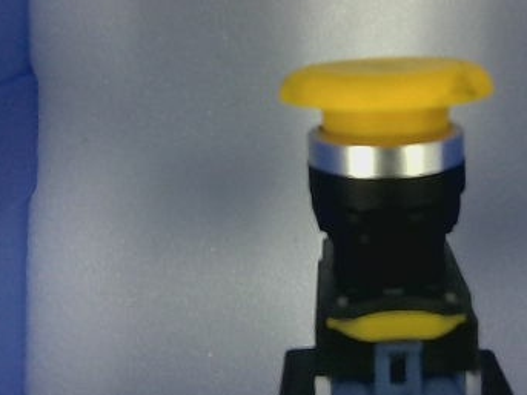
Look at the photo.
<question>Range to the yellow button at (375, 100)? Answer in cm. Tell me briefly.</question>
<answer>The distance from the camera to the yellow button at (375, 100) is 12.4 cm.</answer>
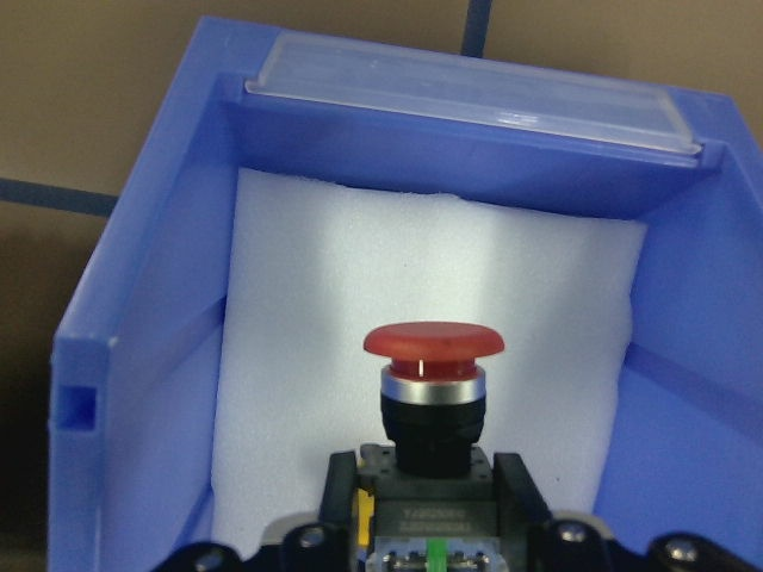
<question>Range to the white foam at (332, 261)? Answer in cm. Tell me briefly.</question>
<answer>The distance from the camera to the white foam at (332, 261) is 22.6 cm.</answer>
